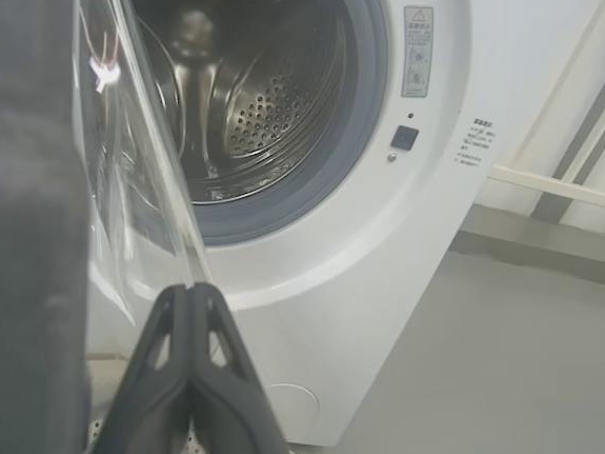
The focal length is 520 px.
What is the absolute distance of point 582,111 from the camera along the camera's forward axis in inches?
59.19

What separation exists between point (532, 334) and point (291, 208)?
0.872m

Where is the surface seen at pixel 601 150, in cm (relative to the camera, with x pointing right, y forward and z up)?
(79.0, 154.1, 20.9)

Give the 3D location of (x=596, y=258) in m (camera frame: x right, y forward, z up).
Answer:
(0.784, 1.572, -0.083)

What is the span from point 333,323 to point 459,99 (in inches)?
10.62

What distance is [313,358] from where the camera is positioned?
0.627 metres

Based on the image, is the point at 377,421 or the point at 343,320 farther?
the point at 377,421

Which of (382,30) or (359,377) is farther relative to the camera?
(359,377)

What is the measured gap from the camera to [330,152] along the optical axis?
0.509 m

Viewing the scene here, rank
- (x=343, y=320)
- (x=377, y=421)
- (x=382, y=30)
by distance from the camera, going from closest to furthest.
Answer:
(x=382, y=30), (x=343, y=320), (x=377, y=421)

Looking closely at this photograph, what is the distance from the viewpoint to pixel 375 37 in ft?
1.497

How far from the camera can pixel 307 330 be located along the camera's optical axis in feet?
1.973

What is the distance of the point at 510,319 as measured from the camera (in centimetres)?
124.1

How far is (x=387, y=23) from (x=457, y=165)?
15.3 centimetres

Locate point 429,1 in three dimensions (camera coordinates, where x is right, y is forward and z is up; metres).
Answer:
(0.105, 0.454, 0.190)

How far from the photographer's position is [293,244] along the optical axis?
559 millimetres

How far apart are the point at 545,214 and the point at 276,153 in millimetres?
1416

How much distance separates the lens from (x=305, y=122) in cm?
50.1

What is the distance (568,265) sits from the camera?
1595mm

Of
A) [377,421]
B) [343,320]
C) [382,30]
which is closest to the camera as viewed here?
[382,30]

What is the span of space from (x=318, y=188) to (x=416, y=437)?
1.582 ft

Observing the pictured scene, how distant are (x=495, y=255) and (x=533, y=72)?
1.090 m

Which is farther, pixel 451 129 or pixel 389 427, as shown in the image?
pixel 389 427
